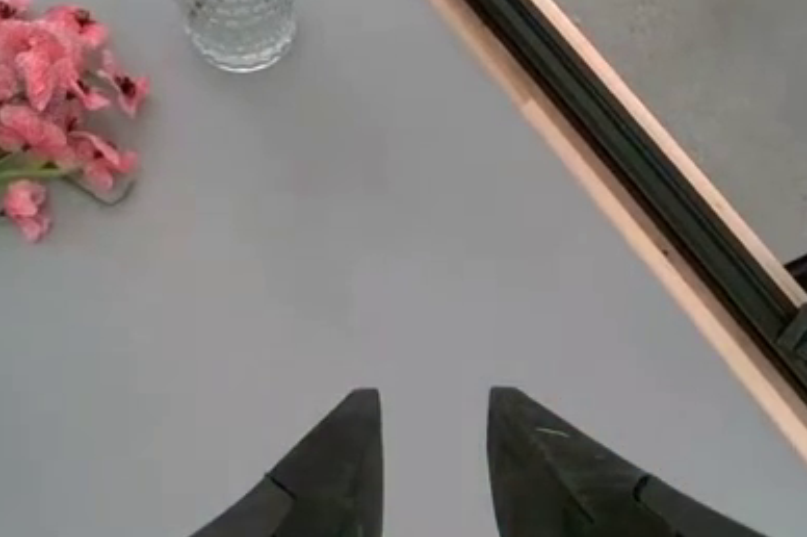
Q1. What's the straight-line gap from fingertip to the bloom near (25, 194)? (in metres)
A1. 0.29 m

